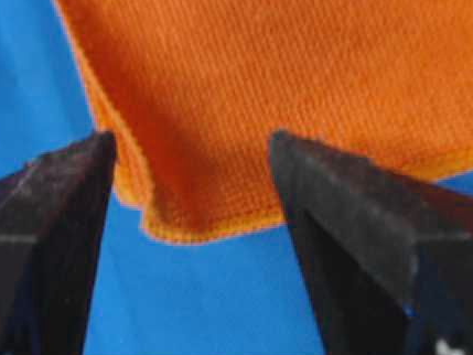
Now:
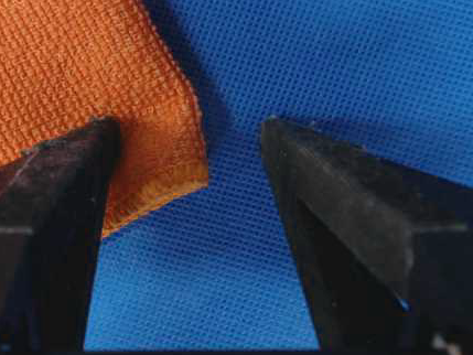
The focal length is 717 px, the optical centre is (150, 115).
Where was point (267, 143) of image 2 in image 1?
moved
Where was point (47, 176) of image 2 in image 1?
on the gripper
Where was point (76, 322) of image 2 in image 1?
on the gripper
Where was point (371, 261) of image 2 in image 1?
on the gripper
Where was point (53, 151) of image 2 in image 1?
on the gripper
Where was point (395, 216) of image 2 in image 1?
on the gripper
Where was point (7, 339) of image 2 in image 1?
on the gripper
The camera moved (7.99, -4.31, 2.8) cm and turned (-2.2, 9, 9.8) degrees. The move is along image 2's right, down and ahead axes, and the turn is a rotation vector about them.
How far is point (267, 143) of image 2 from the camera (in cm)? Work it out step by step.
Match in image 1: it moved, so can't triangulate
Estimated depth ≈ 15.6 cm
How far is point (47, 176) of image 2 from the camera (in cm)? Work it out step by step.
Match in image 1: it moves with the camera, so can't triangulate
Estimated depth ≈ 11.3 cm
